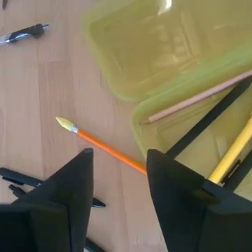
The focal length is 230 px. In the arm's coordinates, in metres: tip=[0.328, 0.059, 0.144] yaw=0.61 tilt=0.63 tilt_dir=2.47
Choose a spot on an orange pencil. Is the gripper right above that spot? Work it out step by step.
Orange pencil: pixel (105, 148)
Spot straight below the gripper: (137, 173)
Offset right in the picture ≈ -0.034 m
Offset up in the picture ≈ 0.027 m
Picture right, in the arm's axes = (cos(yaw), sin(yaw)) = (cos(0.61), sin(0.61)) = (0.820, 0.573)
Picture up, in the arm's axes = (-sin(yaw), cos(yaw)) = (-0.573, 0.820)
Move = offset right · picture right + offset up · picture up = -0.034 · (0.820, 0.573) + 0.027 · (-0.573, 0.820) = (-0.043, 0.003) m
Target = tip + move = (0.328, 0.059) + (-0.043, 0.003) = (0.285, 0.062) m
Distance to move = √((-0.043)² + 0.003²) = 0.043 m
Lined up (within 0.02 m)? 0.043 ≥ 0.02, so no
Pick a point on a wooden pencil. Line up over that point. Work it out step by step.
Wooden pencil: pixel (227, 82)
Spot straight below the gripper: (137, 173)
Offset right in the picture ≈ 0.102 m
Offset up in the picture ≈ 0.095 m
Picture right, in the arm's axes = (cos(yaw), sin(yaw)) = (cos(0.61), sin(0.61)) = (0.820, 0.573)
Picture up, in the arm's axes = (-sin(yaw), cos(yaw)) = (-0.573, 0.820)
Move = offset right · picture right + offset up · picture up = 0.102 · (0.820, 0.573) + 0.095 · (-0.573, 0.820) = (0.029, 0.136) m
Target = tip + move = (0.328, 0.059) + (0.029, 0.136) = (0.357, 0.195) m
Distance to move = √(0.029² + 0.136²) = 0.139 m
Already lined up (within 0.02 m)? 0.139 ≥ 0.02, so no
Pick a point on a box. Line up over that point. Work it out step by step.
Box: pixel (177, 42)
Spot straight below the gripper: (137, 173)
Offset right in the picture ≈ 0.054 m
Offset up in the picture ≈ 0.152 m
Picture right, in the arm's axes = (cos(yaw), sin(yaw)) = (cos(0.61), sin(0.61)) = (0.820, 0.573)
Picture up, in the arm's axes = (-sin(yaw), cos(yaw)) = (-0.573, 0.820)
Move = offset right · picture right + offset up · picture up = 0.054 · (0.820, 0.573) + 0.152 · (-0.573, 0.820) = (-0.043, 0.156) m
Target = tip + move = (0.328, 0.059) + (-0.043, 0.156) = (0.285, 0.215) m
Distance to move = √((-0.043)² + 0.156²) = 0.162 m
Already lined up (within 0.02 m)? 0.162 ≥ 0.02, so no
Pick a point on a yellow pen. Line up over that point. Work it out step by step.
Yellow pen: pixel (247, 133)
Spot straight below the gripper: (137, 173)
Offset right in the picture ≈ 0.112 m
Offset up in the picture ≈ 0.038 m
Picture right, in the arm's axes = (cos(yaw), sin(yaw)) = (cos(0.61), sin(0.61)) = (0.820, 0.573)
Picture up, in the arm's axes = (-sin(yaw), cos(yaw)) = (-0.573, 0.820)
Move = offset right · picture right + offset up · picture up = 0.112 · (0.820, 0.573) + 0.038 · (-0.573, 0.820) = (0.070, 0.095) m
Target = tip + move = (0.328, 0.059) + (0.070, 0.095) = (0.398, 0.154) m
Distance to move = √(0.070² + 0.095²) = 0.118 m
Already lined up (within 0.02 m)? 0.118 ≥ 0.02, so no
